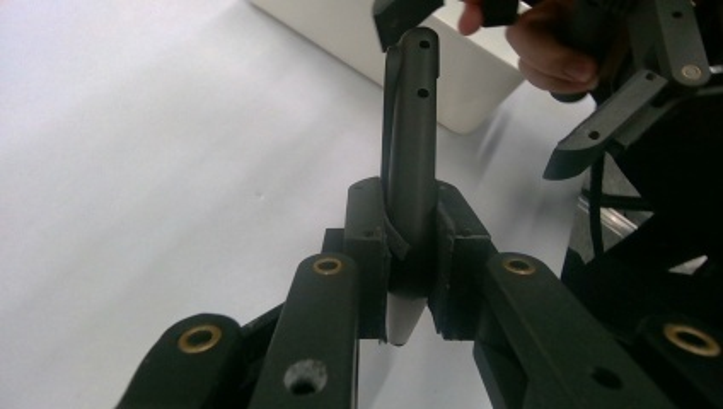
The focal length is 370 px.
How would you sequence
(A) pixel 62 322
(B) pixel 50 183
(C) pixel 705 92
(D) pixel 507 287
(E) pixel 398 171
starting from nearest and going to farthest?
(D) pixel 507 287 → (E) pixel 398 171 → (C) pixel 705 92 → (A) pixel 62 322 → (B) pixel 50 183

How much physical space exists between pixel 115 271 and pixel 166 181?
0.224 ft

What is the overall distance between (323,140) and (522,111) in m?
0.239

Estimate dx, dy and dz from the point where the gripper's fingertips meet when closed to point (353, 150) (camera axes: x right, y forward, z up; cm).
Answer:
(-1.7, 20.7, 4.8)

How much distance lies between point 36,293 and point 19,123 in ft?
0.396

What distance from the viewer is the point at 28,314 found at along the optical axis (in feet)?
0.661

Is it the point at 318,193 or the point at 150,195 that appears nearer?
the point at 150,195

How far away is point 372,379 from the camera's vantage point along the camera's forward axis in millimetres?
241

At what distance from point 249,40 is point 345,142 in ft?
0.438

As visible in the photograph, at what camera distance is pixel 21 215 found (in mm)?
222

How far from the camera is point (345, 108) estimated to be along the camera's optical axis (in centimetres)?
33.8

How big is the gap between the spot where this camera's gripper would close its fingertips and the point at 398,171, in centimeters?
1.6

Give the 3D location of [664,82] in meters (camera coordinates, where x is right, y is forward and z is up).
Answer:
(0.105, 0.127, 0.042)

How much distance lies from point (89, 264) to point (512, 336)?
0.248 m

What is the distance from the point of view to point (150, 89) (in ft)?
0.940

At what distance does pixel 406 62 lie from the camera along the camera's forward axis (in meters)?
0.118

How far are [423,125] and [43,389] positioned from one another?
0.763ft

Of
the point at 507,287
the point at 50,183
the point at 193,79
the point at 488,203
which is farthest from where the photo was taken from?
the point at 488,203

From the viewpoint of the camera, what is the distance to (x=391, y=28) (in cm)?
16.8

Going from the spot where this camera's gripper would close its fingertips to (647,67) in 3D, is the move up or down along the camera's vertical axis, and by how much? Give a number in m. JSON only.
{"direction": "up", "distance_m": 0.054}

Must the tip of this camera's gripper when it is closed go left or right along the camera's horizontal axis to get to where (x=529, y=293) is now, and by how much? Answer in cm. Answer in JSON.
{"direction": "right", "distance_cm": 2.0}

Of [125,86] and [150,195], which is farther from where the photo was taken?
[125,86]

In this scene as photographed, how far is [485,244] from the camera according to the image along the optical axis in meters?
0.080

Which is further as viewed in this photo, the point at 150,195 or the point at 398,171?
the point at 150,195

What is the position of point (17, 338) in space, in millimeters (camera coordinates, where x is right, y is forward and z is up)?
(-183, 196, -71)

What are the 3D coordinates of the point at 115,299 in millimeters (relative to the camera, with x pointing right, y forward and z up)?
(-146, 217, -56)

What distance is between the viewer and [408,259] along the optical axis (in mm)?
93
